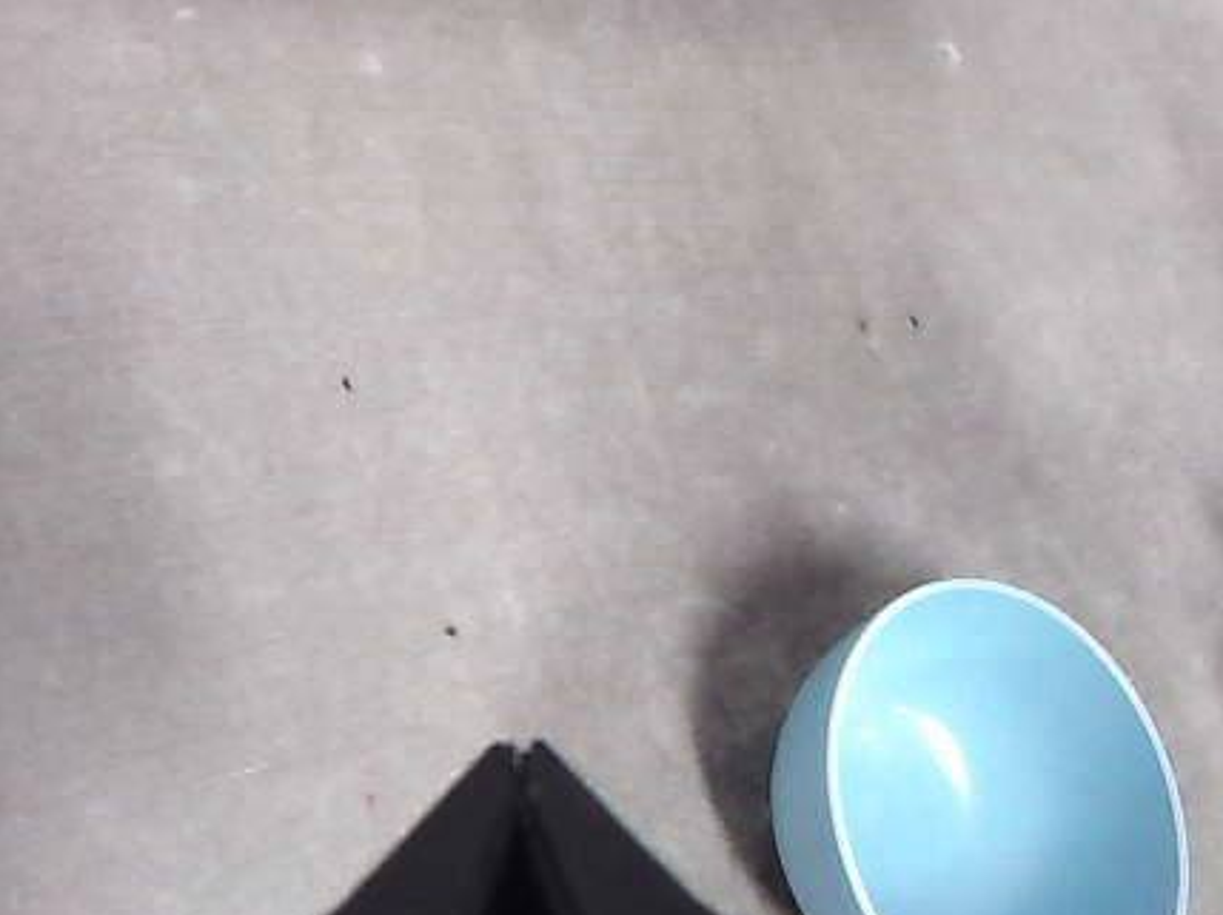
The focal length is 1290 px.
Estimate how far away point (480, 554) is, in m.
0.352
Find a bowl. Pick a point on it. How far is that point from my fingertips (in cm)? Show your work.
Where the fingertips would meet: at (527, 834), depth ≈ 12.3 cm
Bowl: at (982, 833), depth ≈ 39.1 cm
Ahead = object depth − fingertip depth = 39.1 − 12.3 = 26.8 cm
Right of the fingertips ≈ 13.9 cm
Down from the fingertips ≈ 6.4 cm
Straight-line distance = √(ahead² + right² + down²) = √(26.8² + 13.9² + 6.4²) = 30.9 cm
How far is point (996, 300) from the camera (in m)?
0.477
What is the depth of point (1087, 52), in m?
0.550
